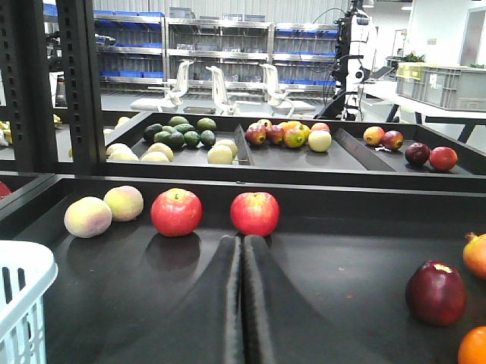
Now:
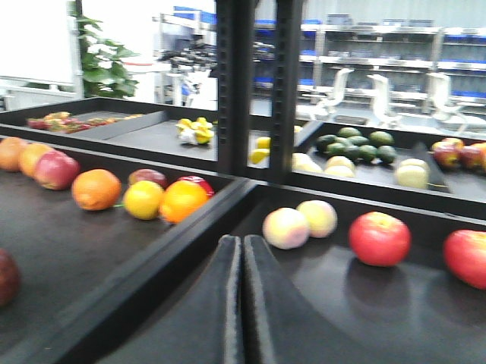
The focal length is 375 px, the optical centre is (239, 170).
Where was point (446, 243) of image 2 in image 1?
[231, 206]
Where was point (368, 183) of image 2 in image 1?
[177, 164]
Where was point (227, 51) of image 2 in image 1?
[10, 41]
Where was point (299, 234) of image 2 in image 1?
[100, 221]
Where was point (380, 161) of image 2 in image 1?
[202, 144]
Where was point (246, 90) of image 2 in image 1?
[39, 82]
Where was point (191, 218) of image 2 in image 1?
out of view
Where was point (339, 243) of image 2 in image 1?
[147, 223]
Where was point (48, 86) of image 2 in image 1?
out of view
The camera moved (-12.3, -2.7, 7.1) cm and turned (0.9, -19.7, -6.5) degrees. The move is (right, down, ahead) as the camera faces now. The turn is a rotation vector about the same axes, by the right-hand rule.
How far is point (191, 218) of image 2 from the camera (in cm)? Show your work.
Match in image 1: out of view, so can't triangulate
Depth ~ 66.8 cm
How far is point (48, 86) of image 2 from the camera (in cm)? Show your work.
Match in image 1: out of view, so can't triangulate
Depth ~ 207.1 cm
